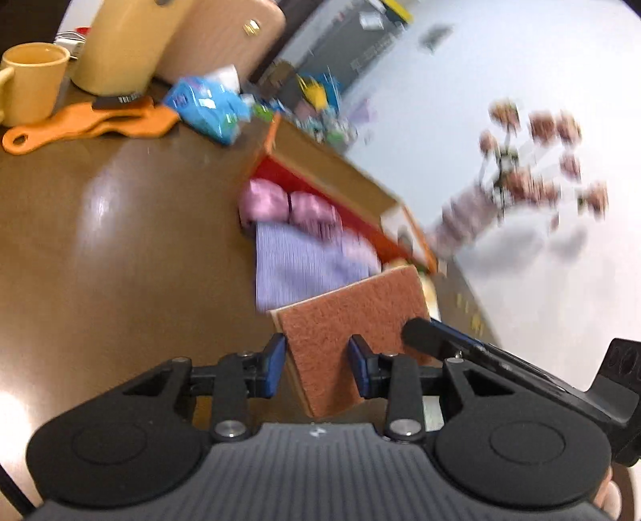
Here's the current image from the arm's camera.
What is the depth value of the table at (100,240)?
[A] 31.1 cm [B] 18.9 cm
B
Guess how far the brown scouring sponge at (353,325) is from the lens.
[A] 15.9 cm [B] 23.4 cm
A
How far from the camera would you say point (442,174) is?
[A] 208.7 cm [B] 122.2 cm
B
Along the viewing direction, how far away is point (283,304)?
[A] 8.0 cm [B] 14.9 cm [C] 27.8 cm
C
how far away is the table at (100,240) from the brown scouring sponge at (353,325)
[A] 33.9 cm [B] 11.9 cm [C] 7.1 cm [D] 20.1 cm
D
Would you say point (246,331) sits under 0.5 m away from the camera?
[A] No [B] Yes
B
